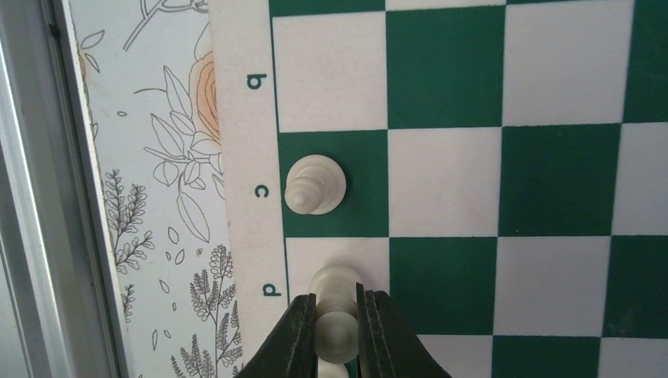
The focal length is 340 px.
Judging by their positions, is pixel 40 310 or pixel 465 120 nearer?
pixel 465 120

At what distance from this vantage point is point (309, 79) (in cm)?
11.2

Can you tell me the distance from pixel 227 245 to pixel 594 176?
128 mm

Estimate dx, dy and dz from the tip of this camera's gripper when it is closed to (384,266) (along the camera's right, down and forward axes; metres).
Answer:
(0.016, -0.007, 0.025)

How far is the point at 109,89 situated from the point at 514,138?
5.54 inches

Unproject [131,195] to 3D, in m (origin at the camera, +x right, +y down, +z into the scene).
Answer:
(-0.076, 0.001, 0.125)

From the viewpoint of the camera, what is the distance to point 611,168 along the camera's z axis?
0.109m

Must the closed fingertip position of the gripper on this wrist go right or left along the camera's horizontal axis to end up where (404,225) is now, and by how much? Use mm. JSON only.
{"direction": "right", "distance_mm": 22}

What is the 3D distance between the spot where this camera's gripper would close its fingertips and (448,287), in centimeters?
4.5

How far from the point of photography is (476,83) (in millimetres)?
108

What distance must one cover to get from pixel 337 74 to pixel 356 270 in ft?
0.222

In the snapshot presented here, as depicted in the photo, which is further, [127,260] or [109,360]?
[109,360]

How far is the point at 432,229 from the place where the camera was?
117 mm

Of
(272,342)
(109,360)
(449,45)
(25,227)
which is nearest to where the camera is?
(272,342)

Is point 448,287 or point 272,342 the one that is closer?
point 272,342

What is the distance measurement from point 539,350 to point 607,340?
0.023 m

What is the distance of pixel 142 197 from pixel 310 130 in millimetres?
68

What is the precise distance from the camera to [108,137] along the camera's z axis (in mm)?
122

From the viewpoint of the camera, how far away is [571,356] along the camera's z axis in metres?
0.120

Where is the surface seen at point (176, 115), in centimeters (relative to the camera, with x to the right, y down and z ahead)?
(-5.6, -2.7, 11.9)

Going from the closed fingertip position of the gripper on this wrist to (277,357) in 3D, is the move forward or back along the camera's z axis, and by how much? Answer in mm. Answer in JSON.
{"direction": "back", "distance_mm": 35}

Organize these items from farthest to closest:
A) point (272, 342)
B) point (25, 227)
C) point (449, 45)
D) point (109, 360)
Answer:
point (109, 360), point (25, 227), point (449, 45), point (272, 342)

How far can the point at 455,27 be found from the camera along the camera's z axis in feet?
0.347

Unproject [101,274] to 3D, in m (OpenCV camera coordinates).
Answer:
(-0.102, 0.036, 0.146)

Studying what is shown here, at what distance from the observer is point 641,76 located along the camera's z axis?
4.08 inches

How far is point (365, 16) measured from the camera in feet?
0.352
